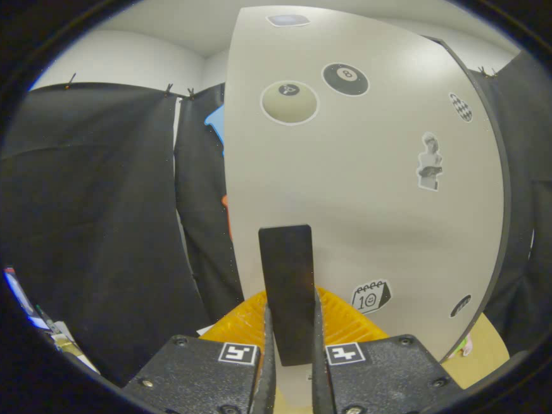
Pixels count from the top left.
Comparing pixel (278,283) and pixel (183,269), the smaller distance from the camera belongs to pixel (278,283).
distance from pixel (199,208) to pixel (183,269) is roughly 42.4 centimeters
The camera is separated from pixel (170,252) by 103.2 centimeters.
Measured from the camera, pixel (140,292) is 84.3 centimeters away.
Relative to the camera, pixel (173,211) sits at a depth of 107.2 centimeters.
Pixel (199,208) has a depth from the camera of 108.8 centimeters.
